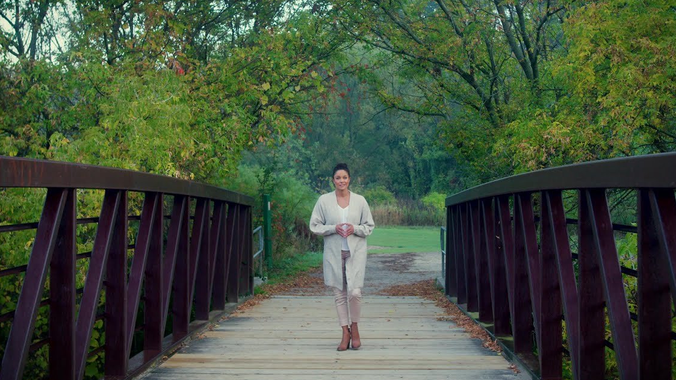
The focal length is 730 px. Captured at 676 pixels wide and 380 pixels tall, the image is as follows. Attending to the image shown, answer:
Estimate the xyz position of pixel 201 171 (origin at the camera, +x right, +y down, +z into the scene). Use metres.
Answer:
(-2.05, -0.28, 11.04)

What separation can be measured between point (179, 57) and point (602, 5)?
6232mm

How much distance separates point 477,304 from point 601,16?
195 inches

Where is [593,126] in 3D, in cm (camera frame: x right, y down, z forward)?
(342, -85, 971)

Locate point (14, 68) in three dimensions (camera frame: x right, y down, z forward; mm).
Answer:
(-4995, -1876, 11356)

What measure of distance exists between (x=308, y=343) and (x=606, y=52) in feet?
20.7

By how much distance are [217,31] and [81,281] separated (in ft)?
25.8

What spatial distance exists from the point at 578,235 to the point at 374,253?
15.5 m

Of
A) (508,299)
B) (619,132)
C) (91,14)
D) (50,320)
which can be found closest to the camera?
(50,320)

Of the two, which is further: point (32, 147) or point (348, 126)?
point (348, 126)

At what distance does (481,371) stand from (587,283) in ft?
4.38

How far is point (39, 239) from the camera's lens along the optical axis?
3.10 metres

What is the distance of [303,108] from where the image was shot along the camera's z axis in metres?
20.4

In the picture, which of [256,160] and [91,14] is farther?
[256,160]

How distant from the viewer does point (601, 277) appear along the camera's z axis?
3.45 m

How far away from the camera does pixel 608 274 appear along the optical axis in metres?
3.07

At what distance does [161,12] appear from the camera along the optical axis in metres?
11.2

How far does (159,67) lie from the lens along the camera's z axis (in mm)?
11318

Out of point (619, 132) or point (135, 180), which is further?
point (619, 132)

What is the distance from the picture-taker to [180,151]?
940 cm

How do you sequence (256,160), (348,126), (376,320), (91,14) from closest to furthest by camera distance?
(376,320), (91,14), (256,160), (348,126)

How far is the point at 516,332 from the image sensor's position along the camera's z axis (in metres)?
4.88

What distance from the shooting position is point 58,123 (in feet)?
37.2
